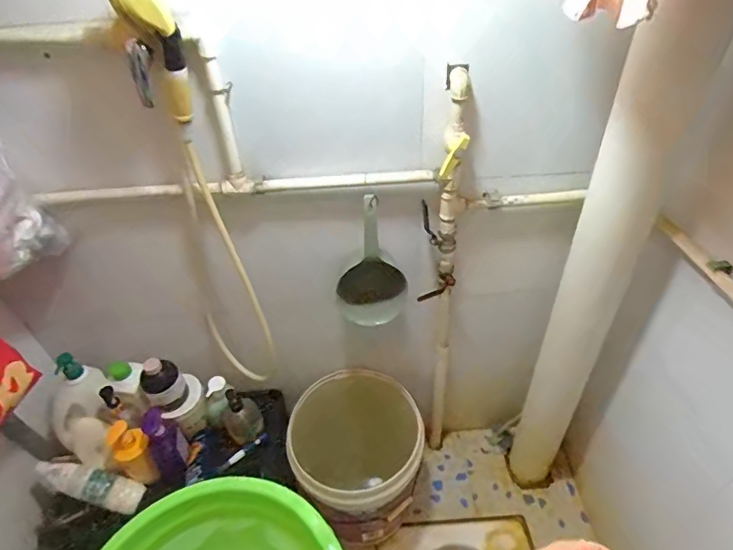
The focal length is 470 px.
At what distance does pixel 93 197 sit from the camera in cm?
84.7

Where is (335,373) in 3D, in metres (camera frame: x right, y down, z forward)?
(-0.075, 0.238, 1.136)

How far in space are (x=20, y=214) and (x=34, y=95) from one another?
23.4 cm

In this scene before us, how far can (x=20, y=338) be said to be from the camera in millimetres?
1079

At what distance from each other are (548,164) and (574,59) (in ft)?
0.690

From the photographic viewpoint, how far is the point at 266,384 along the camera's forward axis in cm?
114.1

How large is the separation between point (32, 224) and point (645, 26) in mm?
999

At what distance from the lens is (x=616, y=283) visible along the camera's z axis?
2.755 feet

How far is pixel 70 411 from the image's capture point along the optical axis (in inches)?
42.15

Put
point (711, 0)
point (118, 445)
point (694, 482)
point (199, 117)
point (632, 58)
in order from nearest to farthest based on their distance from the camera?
1. point (711, 0)
2. point (632, 58)
3. point (199, 117)
4. point (694, 482)
5. point (118, 445)

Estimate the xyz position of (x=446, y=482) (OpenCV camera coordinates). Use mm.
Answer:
(231, 593, 1346)

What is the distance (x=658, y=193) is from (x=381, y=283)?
0.488 m

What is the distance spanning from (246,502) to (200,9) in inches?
29.03

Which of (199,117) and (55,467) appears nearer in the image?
(199,117)

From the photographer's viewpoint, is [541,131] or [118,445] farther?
[118,445]

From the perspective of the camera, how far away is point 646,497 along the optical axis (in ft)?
3.159

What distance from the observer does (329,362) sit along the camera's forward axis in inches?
44.07

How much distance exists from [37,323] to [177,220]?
0.466m

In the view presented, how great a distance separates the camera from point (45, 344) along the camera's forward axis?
1.096 metres

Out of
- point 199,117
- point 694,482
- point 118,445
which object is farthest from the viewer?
point 118,445

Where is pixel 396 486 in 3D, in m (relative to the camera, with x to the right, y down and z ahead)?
(0.064, 0.451, 1.005)

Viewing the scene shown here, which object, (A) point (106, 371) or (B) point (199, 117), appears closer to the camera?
(B) point (199, 117)

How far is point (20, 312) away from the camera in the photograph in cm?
105.1
